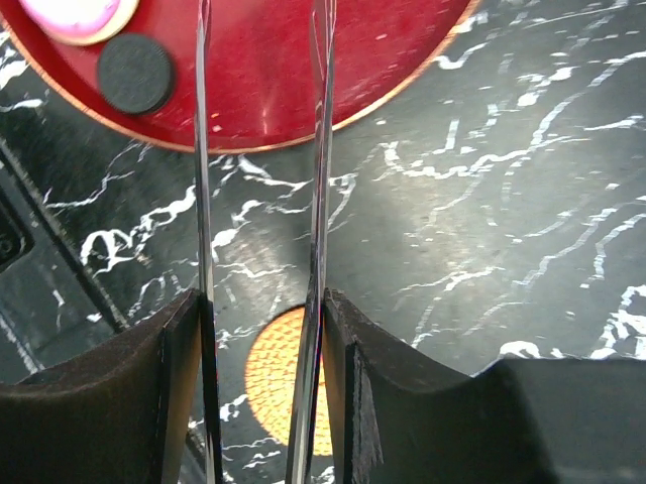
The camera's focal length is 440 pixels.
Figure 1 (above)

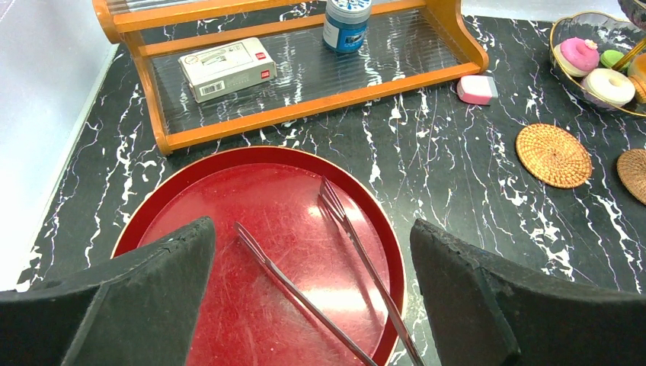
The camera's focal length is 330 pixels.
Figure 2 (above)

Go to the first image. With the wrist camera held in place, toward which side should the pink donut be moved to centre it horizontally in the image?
right
